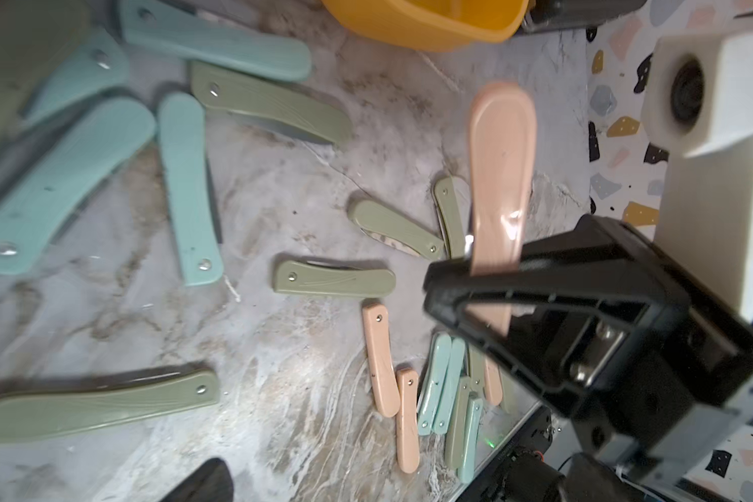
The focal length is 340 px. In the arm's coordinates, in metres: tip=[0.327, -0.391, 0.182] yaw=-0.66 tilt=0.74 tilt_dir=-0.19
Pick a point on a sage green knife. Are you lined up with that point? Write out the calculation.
Sage green knife: pixel (268, 106)
Spot straight below the gripper: (237, 329)
Offset right in the image ≈ 0.023 m
Offset up in the image ≈ 0.129 m
Image right, in the arm's axes = (cos(yaw), sin(yaw)) = (cos(-0.66), sin(-0.66)) = (0.790, -0.613)
Image up, in the arm's axes = (-sin(yaw), cos(yaw)) = (0.613, 0.790)
Move = offset right × image right + offset up × image up = 0.023 × (0.790, -0.613) + 0.129 × (0.613, 0.790) = (0.097, 0.088) m
Target = tip + move = (0.327, -0.391) + (0.097, 0.088) = (0.424, -0.303) m
Distance to move = √(0.097² + 0.088²) = 0.131 m
Lined up (within 0.02 m)? 0.131 ≥ 0.02, so no
